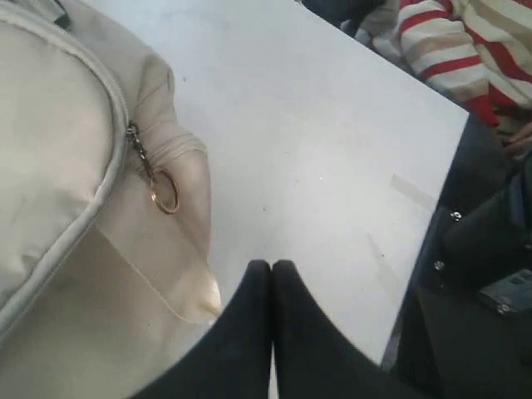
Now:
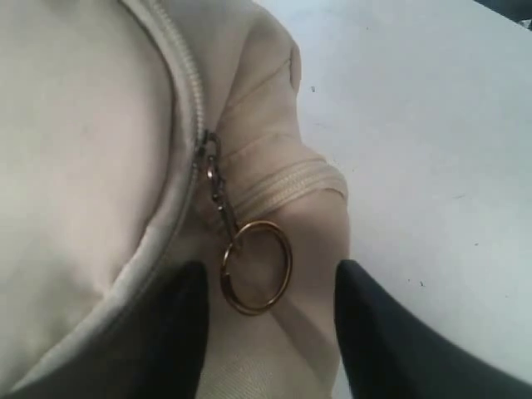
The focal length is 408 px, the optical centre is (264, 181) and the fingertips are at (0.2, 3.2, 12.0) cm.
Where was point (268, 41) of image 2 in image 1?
[154, 68]
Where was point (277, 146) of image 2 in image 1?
[164, 128]
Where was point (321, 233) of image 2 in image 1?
[193, 174]
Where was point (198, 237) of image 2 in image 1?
[127, 175]
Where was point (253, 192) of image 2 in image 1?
[153, 151]
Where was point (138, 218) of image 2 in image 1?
[101, 165]
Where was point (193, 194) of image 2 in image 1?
[126, 152]
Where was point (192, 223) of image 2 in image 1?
[124, 168]
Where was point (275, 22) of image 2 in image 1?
[157, 56]
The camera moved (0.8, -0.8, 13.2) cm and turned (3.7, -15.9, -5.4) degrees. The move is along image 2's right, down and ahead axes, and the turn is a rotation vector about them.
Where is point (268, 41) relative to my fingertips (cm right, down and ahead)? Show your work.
In image 1: (154, 68)
Lens distortion: small
Without the rotation = (154, 68) rotated by (-3.7, 15.9, 5.4) degrees = (280, 95)
Shift in y = 95 − 41 = 54 px
Pixels from centre = 95 − 181 = -86 px
Depth = (focal length × move down − pixels from centre × move ahead) ÷ shift = (408 × (-0.8) − (-86) × 13.2) ÷ 54 = (-326.4 − (-1135.2)) ÷ 54 = 808.8 ÷ 54 = 15.0 cm
Right of the camera = (x − centre x) × depth ÷ focal length = (268 − 264) × 15.0 ÷ 408 = 0.1 cm
Down from the camera = (y − centre y) × depth ÷ focal length = (41 − 181) × 15.0 ÷ 408 = -5.1 cm
From the fingertips = (right, down, depth) − fingertips = (0.1, -5.1, 15.0) − (0.2, 3.2, 12.0) = (-0.1, -8.3, 3.0) cm
Is that point where the fingertips would close? no
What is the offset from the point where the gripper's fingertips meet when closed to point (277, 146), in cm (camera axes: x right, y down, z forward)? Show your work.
In image 1: (164, 128)
Lens distortion: small
Without the rotation = (164, 128) rotated by (-3.7, 15.9, 5.4) degrees = (283, 152)
Shift in x = 283 − 277 = 6 px, too small to triangulate
Depth by eye ≈ 14.6 cm
Right of the camera = (x − centre x) × depth ÷ focal length = (277 − 264) × 14.6 ÷ 408 = 0.5 cm
Down from the camera = (y − centre y) × depth ÷ focal length = (146 − 181) × 14.6 ÷ 408 = -1.3 cm
From the fingertips = (right, down, depth) − fingertips = (0.5, -1.3, 14.6) − (0.2, 3.2, 12.0) = (0.3, -4.5, 2.6) cm
Is that point where the fingertips would close? no
